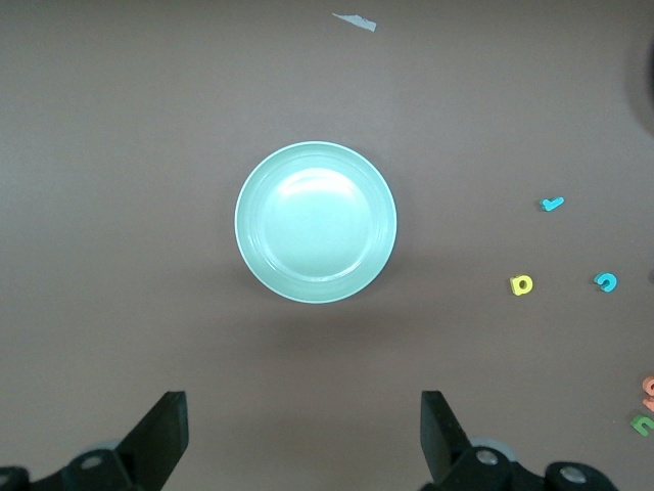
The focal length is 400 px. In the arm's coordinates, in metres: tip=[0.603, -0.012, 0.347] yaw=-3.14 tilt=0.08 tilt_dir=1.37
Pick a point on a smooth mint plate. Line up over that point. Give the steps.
Smooth mint plate: at (317, 219)
Going straight down, the gripper lands at: (326, 254)
Error right in the image ≈ -0.011 m
Error up in the image ≈ 0.045 m
Image right, in the arm's axes = (cos(yaw), sin(yaw)) = (cos(-3.14), sin(-3.14)) = (-1.000, -0.002)
Image up, in the arm's axes = (-sin(yaw), cos(yaw)) = (0.002, -1.000)
Move = error right × image right + error up × image up = -0.011 × (-1.000, -0.002) + 0.045 × (0.002, -1.000) = (0.011, -0.045) m
Goal = tip + move = (0.603, -0.012) + (0.011, -0.045) = (0.614, -0.057) m
Distance to move = √(0.011² + (-0.045)²) = 0.046 m
Lined up to begin with (within 0.02 m)? 0.046 ≥ 0.02, so no
